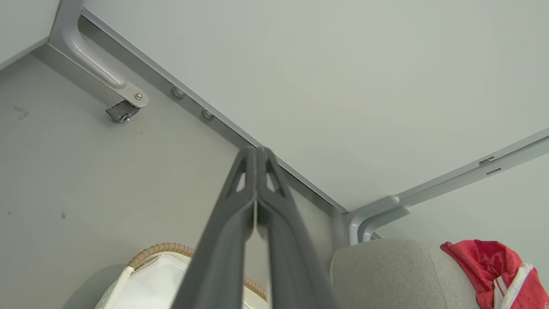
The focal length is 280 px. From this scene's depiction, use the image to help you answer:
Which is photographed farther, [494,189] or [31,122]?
[494,189]

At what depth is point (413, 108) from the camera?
683 millimetres

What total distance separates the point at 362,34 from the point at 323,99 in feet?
0.56

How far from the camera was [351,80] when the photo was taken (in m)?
0.64

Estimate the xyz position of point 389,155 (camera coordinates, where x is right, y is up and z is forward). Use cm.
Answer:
(31.4, -0.2, 79.2)

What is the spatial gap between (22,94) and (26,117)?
50 millimetres

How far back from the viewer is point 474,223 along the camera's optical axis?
3.174ft

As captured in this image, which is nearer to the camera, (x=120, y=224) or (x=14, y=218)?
(x=14, y=218)

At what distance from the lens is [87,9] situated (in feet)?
1.84

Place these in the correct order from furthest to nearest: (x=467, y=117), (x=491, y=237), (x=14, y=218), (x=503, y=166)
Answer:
(x=491, y=237) → (x=503, y=166) → (x=467, y=117) → (x=14, y=218)

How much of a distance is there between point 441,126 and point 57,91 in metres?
0.88

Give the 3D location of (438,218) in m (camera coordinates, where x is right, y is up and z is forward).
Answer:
(0.536, -0.208, 0.967)

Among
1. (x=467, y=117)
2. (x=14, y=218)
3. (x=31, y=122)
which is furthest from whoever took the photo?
(x=467, y=117)

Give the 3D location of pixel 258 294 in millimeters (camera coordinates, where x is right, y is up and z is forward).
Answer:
(-27, -232, 470)

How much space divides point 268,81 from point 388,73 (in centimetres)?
26.5

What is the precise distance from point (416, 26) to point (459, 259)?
19.89 inches

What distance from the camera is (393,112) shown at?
2.283 ft

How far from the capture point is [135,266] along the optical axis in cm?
34.3

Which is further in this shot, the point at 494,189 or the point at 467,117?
the point at 494,189

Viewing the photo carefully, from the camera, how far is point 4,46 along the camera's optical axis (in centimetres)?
36.0

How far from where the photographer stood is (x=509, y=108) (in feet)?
2.19

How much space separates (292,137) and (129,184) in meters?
0.43

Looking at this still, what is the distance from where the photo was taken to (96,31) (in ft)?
2.08
